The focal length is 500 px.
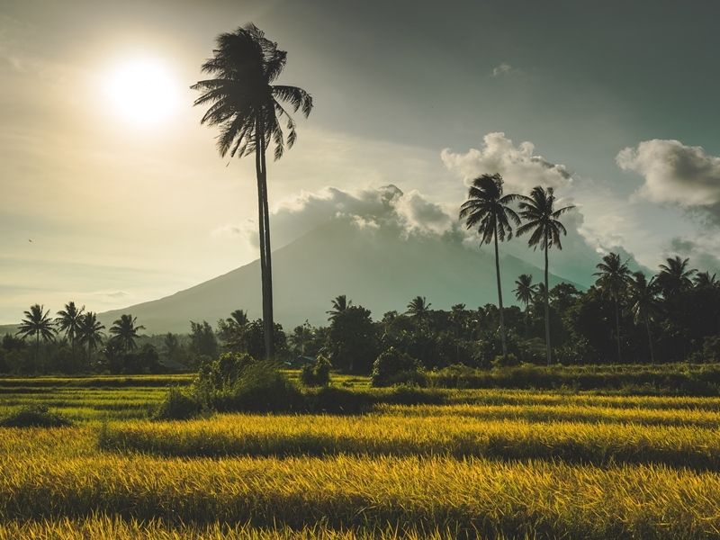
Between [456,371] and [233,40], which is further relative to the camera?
[456,371]

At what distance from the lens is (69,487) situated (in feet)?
23.3

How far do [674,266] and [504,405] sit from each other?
168ft

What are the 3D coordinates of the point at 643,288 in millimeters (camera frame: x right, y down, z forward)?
(27974, 1818, 49125)

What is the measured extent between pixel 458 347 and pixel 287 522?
48101 millimetres

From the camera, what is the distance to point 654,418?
13078mm

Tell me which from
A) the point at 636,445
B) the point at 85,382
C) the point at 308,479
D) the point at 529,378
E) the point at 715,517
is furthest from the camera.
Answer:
the point at 85,382

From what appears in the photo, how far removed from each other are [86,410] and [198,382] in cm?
541

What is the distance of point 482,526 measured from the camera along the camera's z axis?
217 inches

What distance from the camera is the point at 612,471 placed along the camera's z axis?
6.88m

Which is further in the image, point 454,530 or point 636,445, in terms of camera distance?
point 636,445

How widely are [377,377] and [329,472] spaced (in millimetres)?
24443

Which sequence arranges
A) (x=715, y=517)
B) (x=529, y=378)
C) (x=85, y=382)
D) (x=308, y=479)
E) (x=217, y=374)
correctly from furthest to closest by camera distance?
1. (x=85, y=382)
2. (x=529, y=378)
3. (x=217, y=374)
4. (x=308, y=479)
5. (x=715, y=517)

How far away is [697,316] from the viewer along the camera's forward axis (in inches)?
1944

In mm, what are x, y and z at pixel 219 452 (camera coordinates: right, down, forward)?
(-2878, 3723, 10188)

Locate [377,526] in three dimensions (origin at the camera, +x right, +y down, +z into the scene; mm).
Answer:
(199, 2896, 5641)

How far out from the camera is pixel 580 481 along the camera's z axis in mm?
6246

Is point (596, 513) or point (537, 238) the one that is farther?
point (537, 238)

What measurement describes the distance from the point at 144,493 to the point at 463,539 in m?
4.29

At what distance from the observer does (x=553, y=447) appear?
9234 millimetres

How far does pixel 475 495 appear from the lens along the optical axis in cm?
581

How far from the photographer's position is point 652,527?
499 cm

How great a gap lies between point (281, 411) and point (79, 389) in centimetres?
2320
